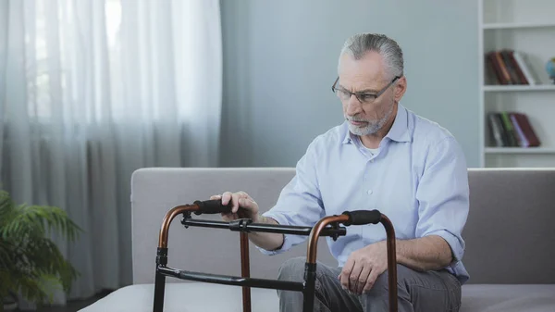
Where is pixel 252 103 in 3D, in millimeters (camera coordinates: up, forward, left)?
(319, 4707, 148)

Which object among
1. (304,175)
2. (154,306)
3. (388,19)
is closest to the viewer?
(154,306)

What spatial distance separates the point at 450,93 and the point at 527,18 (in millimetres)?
597

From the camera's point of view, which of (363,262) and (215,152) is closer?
(363,262)

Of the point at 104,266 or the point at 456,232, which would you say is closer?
the point at 456,232

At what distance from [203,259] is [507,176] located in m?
0.92

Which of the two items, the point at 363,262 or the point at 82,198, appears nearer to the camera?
the point at 363,262

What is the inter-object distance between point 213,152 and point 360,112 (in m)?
2.71

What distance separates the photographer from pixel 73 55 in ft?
12.9

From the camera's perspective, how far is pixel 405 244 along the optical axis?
164 centimetres

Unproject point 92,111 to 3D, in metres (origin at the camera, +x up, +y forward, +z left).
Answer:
(0.23, 4.00, 0.95)

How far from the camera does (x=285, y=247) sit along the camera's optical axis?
74.9 inches

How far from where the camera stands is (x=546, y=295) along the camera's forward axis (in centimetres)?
207

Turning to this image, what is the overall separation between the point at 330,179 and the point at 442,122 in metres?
2.78

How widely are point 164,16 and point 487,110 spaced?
74.1 inches

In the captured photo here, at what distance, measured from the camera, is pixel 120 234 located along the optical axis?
421cm

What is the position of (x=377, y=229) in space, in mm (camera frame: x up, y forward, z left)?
(-176, 1878, -242)

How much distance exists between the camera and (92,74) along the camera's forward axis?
3998mm

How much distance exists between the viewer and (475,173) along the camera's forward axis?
225cm

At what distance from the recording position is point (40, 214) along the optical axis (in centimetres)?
321

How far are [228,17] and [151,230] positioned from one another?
255cm

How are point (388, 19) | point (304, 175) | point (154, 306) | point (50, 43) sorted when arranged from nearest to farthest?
point (154, 306), point (304, 175), point (50, 43), point (388, 19)

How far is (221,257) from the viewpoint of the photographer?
233 centimetres
